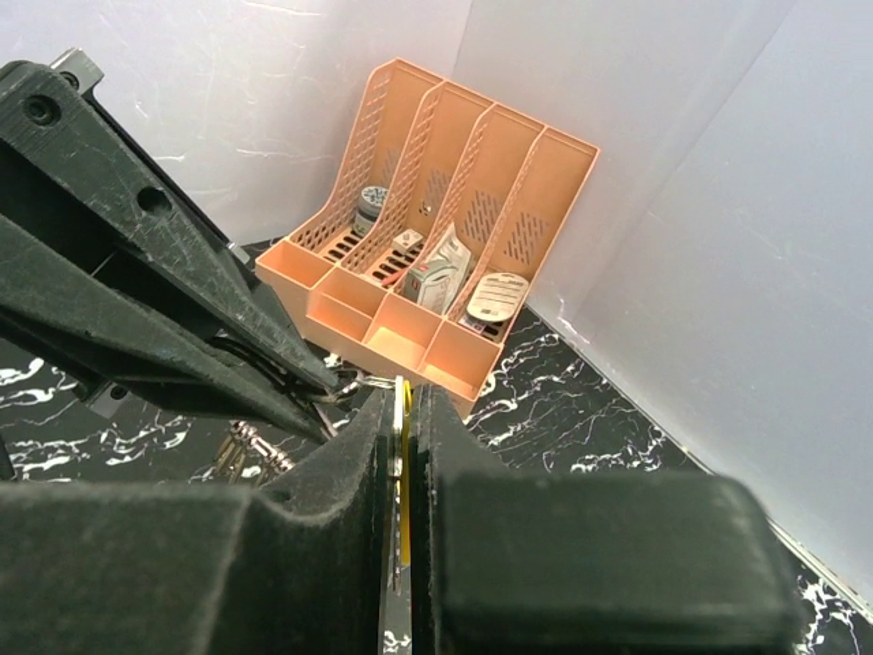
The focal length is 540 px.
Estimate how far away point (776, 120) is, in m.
0.600
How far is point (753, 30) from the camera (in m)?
0.593
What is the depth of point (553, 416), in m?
0.742
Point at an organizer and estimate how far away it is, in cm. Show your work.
Location: (461, 163)
Edge pixels: (351, 362), (482, 97)
Size in the image = sqrt((482 - 351)**2 + (362 - 97)**2) = 296 px
Real size ~ 41.7 cm
Distance = focal length * real size / size in the image = 540 * 41.7 / 296 = 76.1 cm
